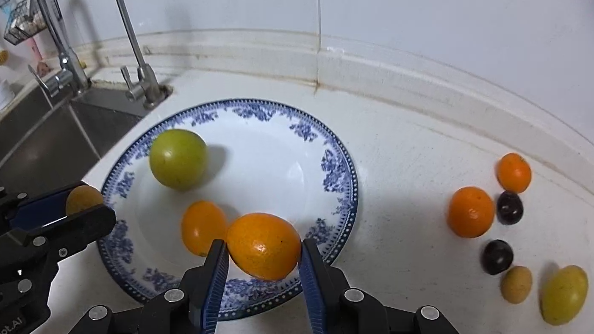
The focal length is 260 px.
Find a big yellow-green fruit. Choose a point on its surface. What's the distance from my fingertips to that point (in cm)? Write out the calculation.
Where the fingertips would meet: pixel (264, 247), depth ≈ 12.9 cm
Big yellow-green fruit: pixel (178, 157), depth ≈ 18.8 cm
Ahead = object depth − fingertip depth = 18.8 − 12.9 = 5.9 cm
Right of the fingertips ≈ -6.4 cm
Down from the fingertips ≈ -5.0 cm
Straight-line distance = √(ahead² + right² + down²) = √(5.9² + (-6.4)² + (-5.0)²) = 10.0 cm
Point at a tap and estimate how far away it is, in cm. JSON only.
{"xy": [147, 88], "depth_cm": 32.9}
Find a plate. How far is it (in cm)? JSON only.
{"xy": [276, 161], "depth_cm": 22.3}
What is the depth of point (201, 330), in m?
0.068
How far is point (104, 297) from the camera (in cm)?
15.5
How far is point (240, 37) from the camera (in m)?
0.319
